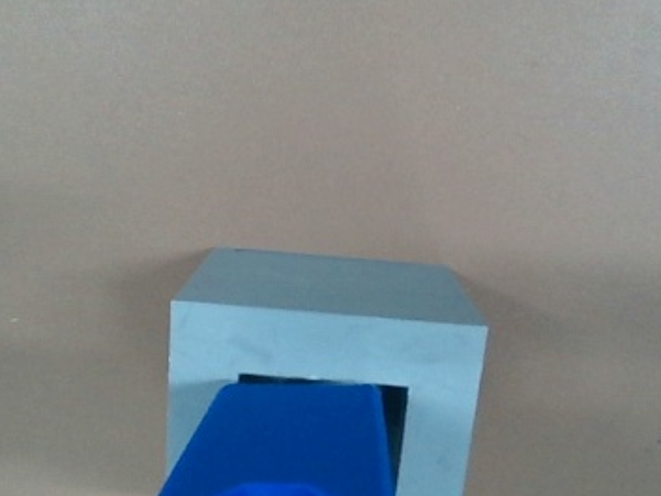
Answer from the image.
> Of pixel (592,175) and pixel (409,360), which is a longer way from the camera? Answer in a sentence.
I'd go with pixel (592,175).
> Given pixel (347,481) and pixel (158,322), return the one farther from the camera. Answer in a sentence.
It's pixel (158,322).
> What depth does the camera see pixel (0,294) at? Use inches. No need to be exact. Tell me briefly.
About 11 in from the camera.
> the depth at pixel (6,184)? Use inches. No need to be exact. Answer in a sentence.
Pixel (6,184) sits about 11 in away.
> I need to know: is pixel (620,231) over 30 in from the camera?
No
